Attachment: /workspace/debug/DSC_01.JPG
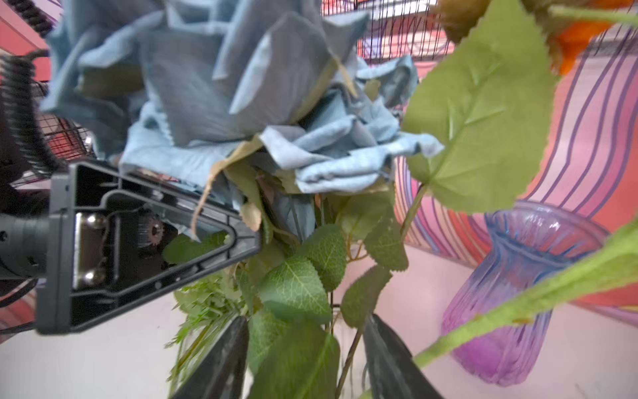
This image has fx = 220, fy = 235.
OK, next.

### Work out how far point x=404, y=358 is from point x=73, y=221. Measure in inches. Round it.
about 5 inches

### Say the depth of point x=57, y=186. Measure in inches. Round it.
about 4 inches

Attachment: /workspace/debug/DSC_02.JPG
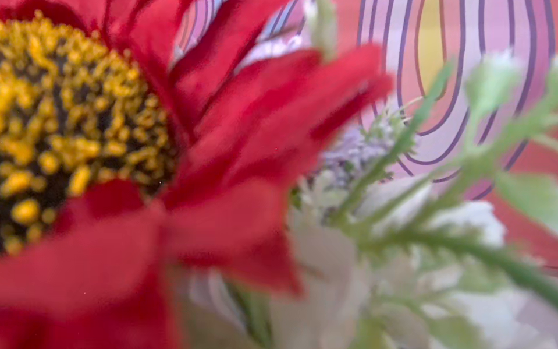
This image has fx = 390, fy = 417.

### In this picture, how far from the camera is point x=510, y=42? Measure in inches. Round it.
about 18 inches

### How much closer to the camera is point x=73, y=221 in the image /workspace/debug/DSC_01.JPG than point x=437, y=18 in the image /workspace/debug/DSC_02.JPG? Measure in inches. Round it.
15 inches

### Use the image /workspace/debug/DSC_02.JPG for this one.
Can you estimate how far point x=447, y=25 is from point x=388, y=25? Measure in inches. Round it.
about 2 inches

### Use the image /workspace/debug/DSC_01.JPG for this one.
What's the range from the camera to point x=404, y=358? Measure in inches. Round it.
about 3 inches

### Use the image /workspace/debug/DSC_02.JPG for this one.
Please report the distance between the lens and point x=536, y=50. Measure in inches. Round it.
about 18 inches

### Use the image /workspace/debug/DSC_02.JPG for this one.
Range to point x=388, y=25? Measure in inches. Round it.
about 19 inches

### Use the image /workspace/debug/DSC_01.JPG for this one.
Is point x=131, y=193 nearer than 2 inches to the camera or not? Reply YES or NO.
NO

